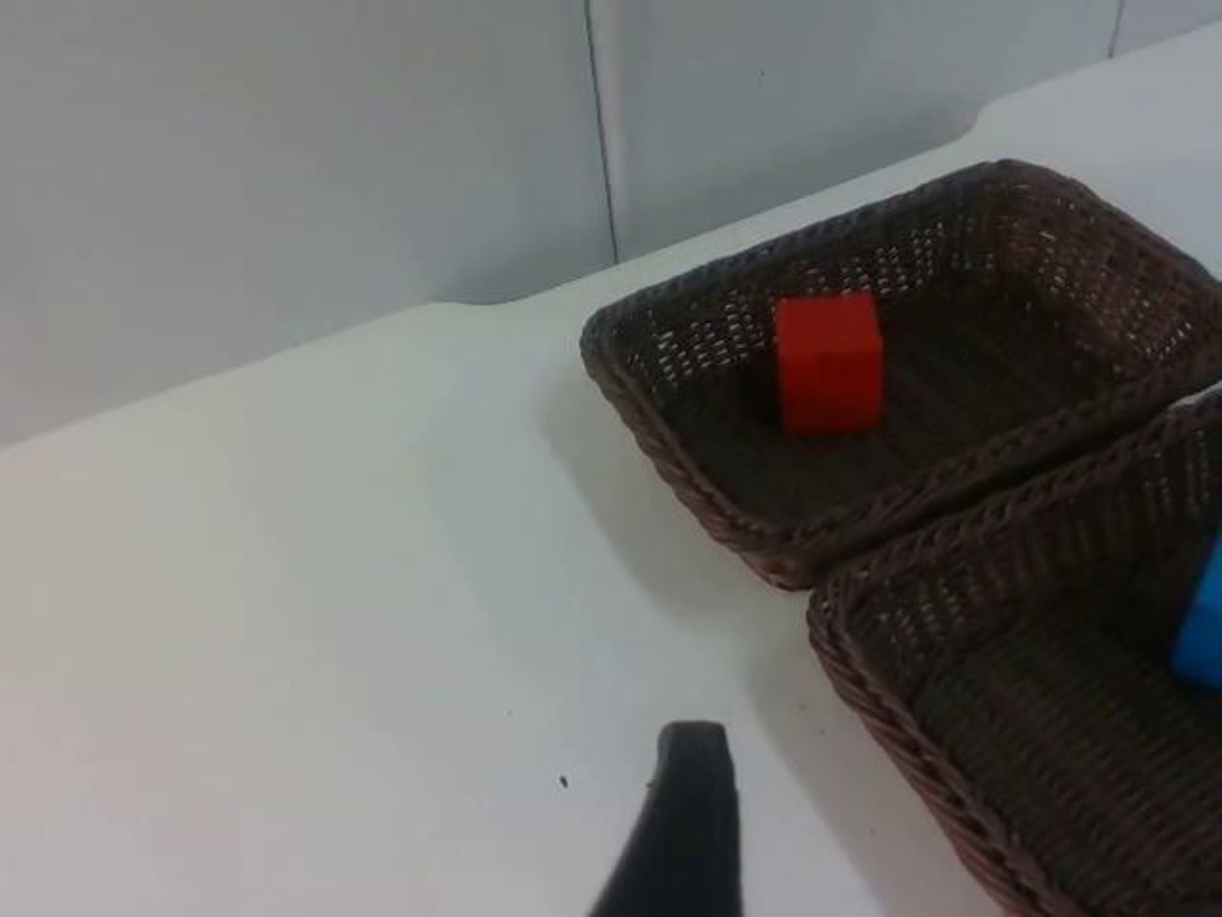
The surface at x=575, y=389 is 0 millimeters above the table.
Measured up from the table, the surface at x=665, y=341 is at 48 millimeters.
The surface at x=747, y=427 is 17 millimeters above the table.
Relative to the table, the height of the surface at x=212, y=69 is 177 millimeters.
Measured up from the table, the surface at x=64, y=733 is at 0 millimeters.
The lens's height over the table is 445 millimeters.
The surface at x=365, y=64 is 157 millimeters above the table.
